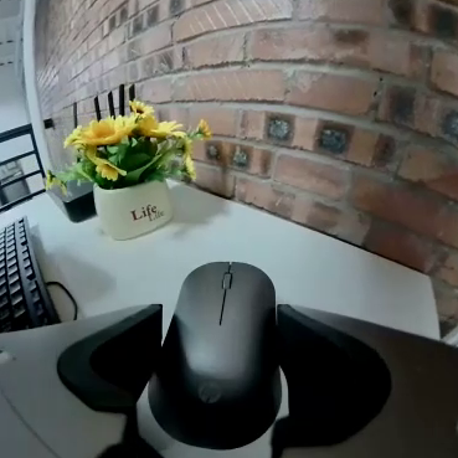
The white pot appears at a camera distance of 9.8 inches.
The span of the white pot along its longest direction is 4.5 inches.
